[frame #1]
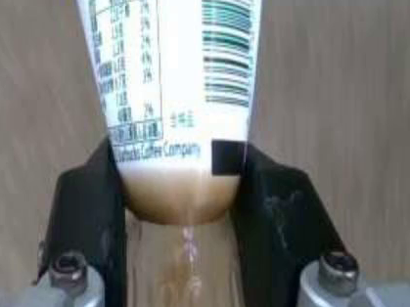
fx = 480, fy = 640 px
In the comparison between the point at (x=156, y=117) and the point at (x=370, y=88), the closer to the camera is the point at (x=156, y=117).
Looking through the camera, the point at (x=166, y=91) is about 4 inches away.
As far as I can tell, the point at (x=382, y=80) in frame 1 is 16 inches from the camera.
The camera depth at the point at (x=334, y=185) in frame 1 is 15 inches.
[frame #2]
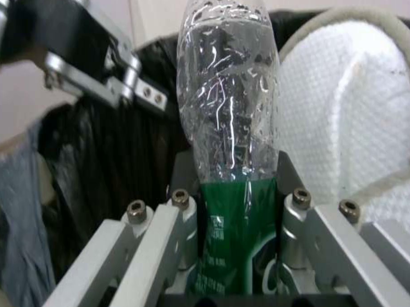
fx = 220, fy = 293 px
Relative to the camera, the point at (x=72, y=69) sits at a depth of 5 inches.
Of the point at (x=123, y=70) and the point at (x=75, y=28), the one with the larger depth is the point at (x=123, y=70).
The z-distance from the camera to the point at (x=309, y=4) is 19 inches.
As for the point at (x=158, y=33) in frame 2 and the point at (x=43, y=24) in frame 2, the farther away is the point at (x=158, y=33) in frame 2.
